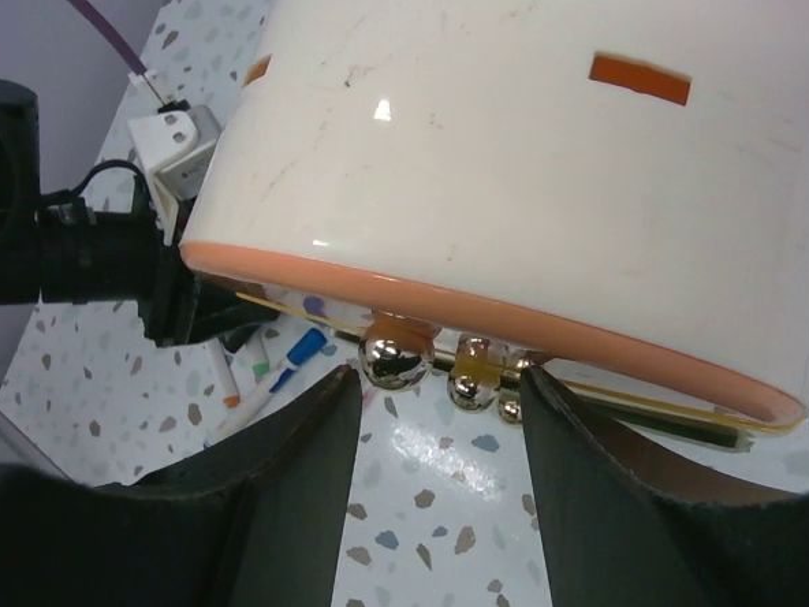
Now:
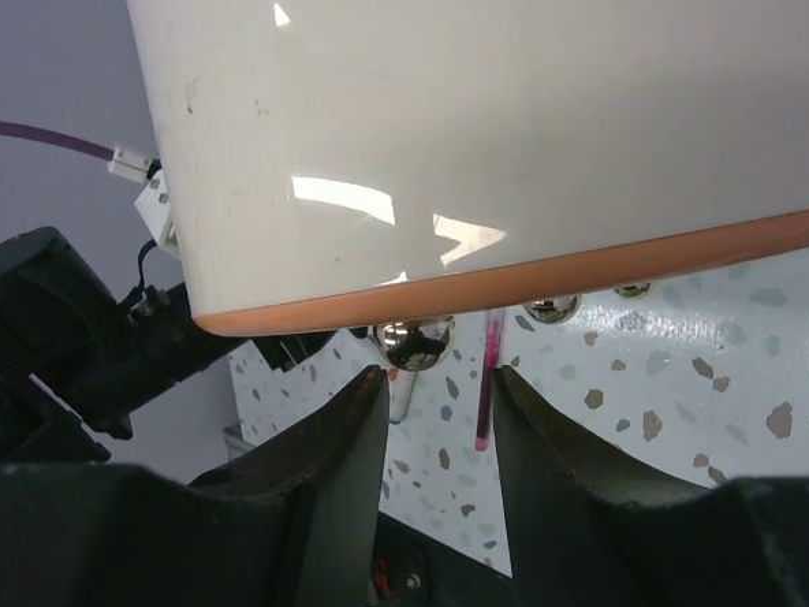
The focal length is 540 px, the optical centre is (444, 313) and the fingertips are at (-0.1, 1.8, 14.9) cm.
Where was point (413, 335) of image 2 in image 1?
[398, 358]
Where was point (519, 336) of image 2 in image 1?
[380, 416]
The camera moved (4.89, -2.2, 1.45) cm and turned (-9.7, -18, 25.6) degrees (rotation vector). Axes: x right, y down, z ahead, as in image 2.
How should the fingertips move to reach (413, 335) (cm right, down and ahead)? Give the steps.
Same point in image 1: (398, 358)
Lens distortion: small
Without the rotation = (398, 358) rotated by (9.7, 18, -25.6) degrees = (569, 246)
Parallax in x = 569 - 413 = 156 px
Pixels from centre = 569 - 444 = 125 px
Depth = (focal length × move right - pixels from centre × move ahead) / parallax = (540 × 4.89 - 125 × 1.45) / 156 = (2640.6 - 181.25) / 156 = 2459.35 / 156 = 15.8 cm
Right of the camera = (x - centre x) × depth / focal length = (413 - 444) × 15.8 / 540 = -0.9 cm
Down from the camera = (y - centre y) × depth / focal length = (335 - 313) × 15.8 / 540 = 0.6 cm
From the fingertips = (right, down, depth) - fingertips = (-0.9, 0.6, 15.8) - (-0.1, 1.8, 14.9) = (-0.8, -1.2, 0.9) cm
Would closing now pinch that exact spot? maybe
